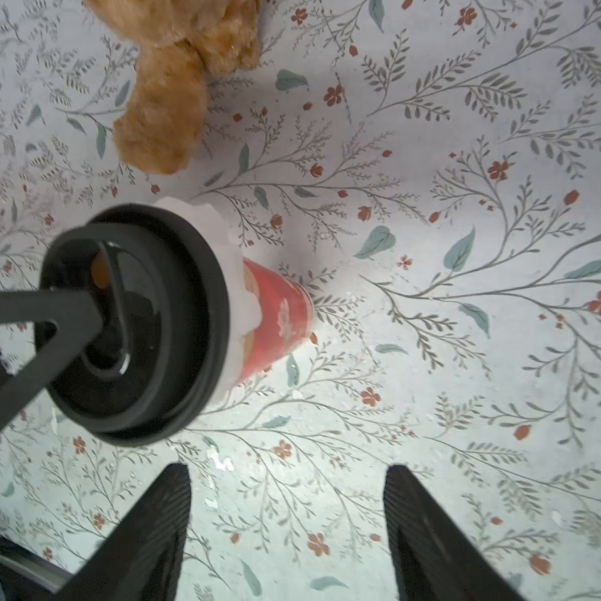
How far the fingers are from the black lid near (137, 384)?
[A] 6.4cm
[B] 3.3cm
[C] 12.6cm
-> A
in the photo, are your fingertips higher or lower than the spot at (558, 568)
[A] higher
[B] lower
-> A
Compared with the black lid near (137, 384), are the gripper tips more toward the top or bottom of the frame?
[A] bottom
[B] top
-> A
